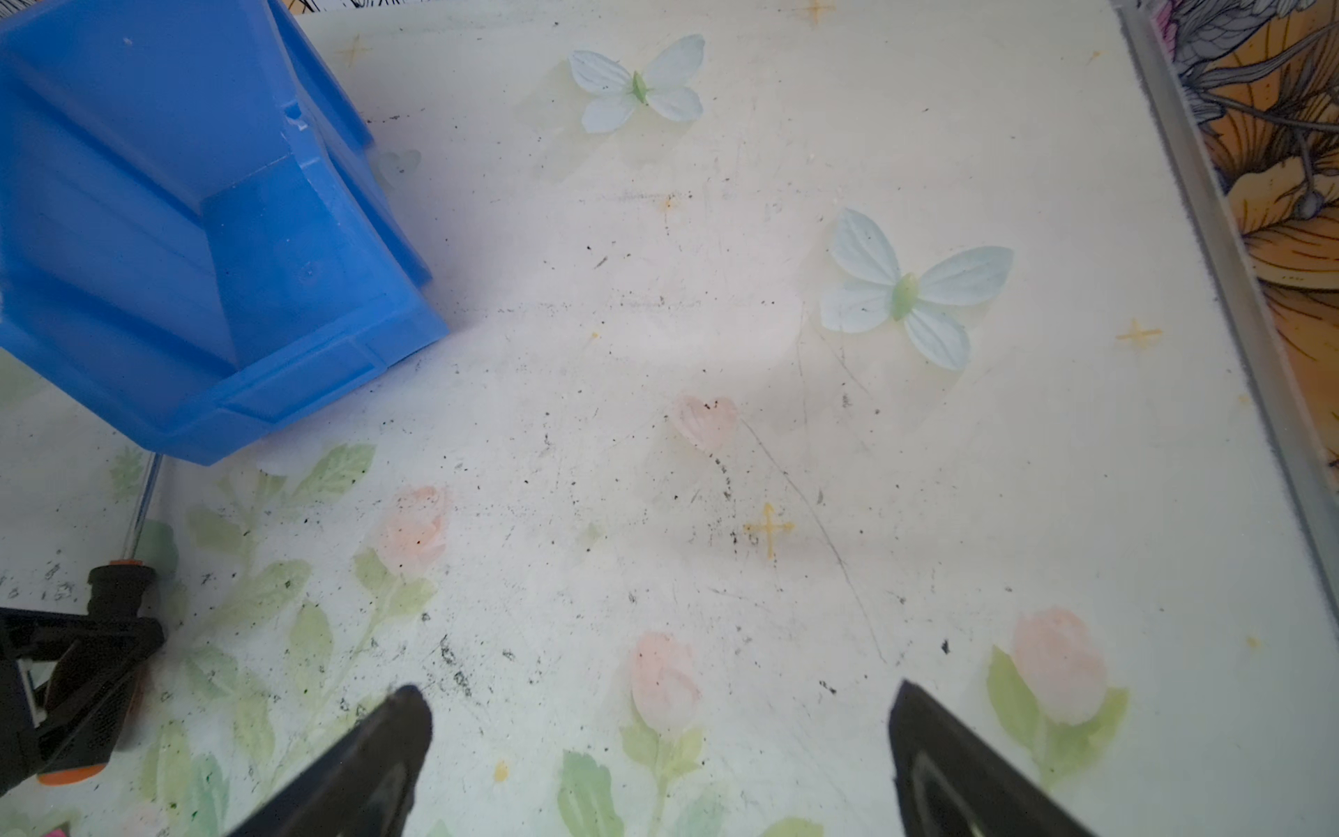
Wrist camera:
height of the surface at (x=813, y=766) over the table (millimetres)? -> 0
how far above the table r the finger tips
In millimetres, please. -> 155
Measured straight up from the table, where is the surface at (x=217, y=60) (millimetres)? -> 73
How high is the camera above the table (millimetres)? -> 260
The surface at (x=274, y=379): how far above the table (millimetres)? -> 55
